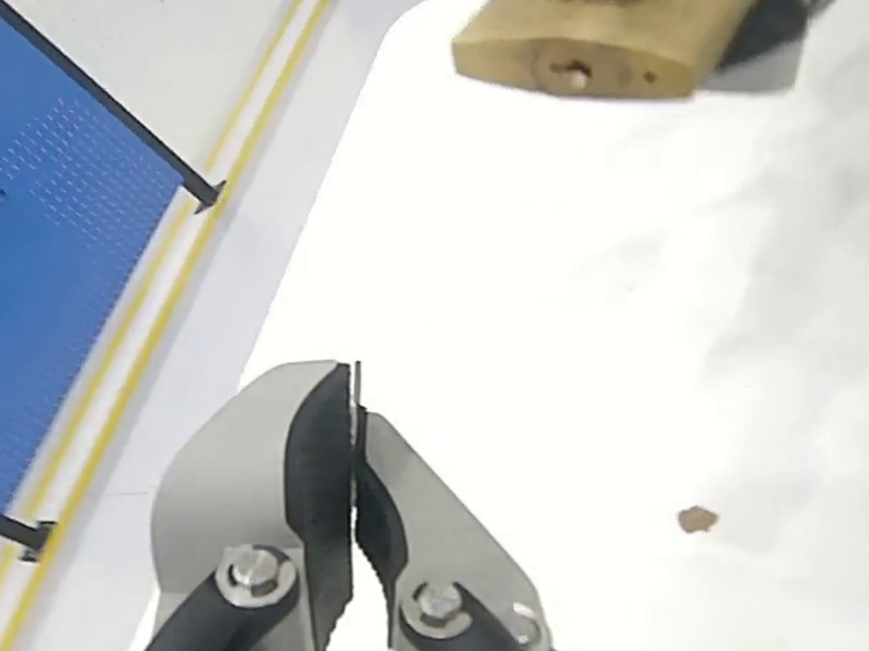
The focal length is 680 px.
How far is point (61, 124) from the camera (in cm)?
224.0
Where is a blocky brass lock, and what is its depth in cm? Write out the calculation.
Location: (602, 43)
Edge pixels: (465, 24), (737, 24)
Span in pixels = 737 - 465 = 272 px
Actual span ≈ 4.4 cm
Depth = focal length × actual span / span in pixels = 680 × 4.4 / 272 = 11.0 cm
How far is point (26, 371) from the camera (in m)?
2.121
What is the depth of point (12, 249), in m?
2.102
